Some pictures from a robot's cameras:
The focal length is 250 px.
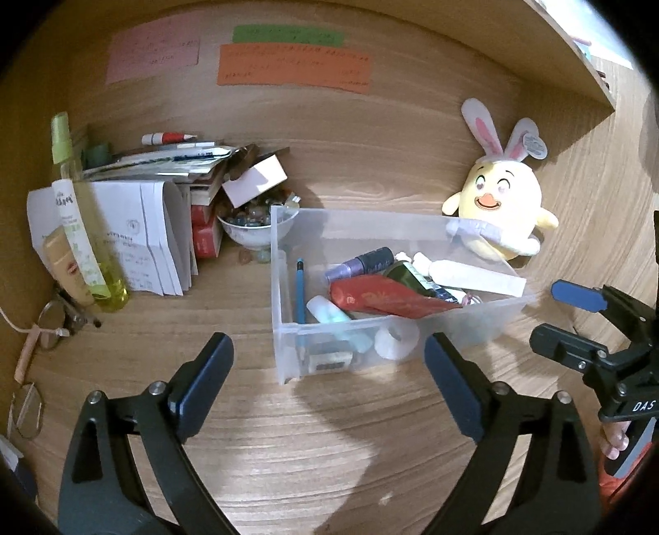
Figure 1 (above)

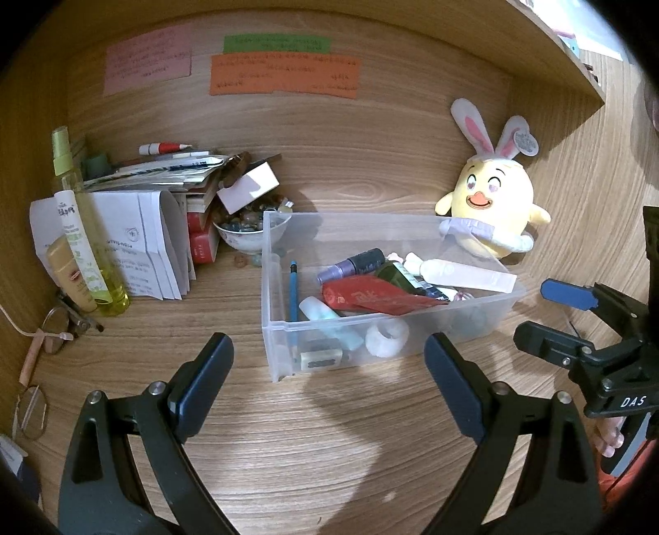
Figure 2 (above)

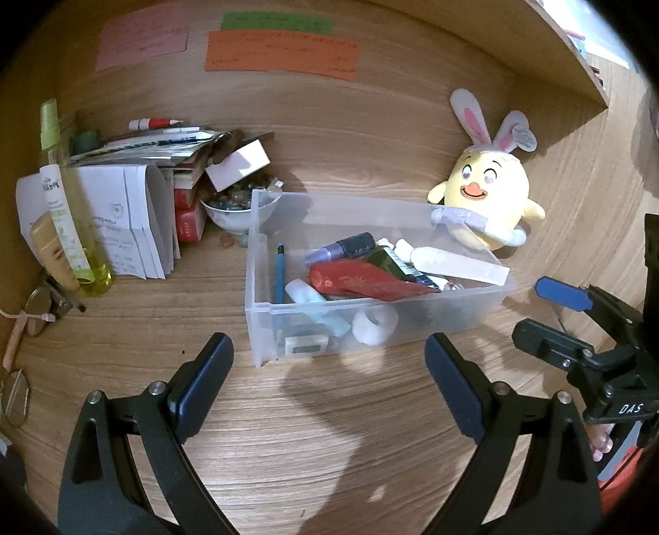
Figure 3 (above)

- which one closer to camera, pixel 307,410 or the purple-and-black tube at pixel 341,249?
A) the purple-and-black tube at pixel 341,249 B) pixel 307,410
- B
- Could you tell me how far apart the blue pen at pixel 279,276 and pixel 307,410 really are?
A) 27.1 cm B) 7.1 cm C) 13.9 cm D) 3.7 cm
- C
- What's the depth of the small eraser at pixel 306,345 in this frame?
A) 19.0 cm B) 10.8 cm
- A
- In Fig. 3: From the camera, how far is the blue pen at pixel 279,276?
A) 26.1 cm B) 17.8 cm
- A
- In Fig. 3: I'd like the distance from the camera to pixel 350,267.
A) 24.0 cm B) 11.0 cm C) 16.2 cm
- A
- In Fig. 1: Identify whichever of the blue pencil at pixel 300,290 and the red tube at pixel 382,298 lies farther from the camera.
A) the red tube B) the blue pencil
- B
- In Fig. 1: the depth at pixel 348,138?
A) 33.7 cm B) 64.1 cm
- A
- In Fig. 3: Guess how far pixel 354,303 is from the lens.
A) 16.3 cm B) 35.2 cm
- A
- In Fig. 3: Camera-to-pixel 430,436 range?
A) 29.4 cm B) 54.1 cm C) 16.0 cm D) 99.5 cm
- C
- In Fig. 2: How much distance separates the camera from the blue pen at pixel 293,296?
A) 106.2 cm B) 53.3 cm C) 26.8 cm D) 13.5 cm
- C
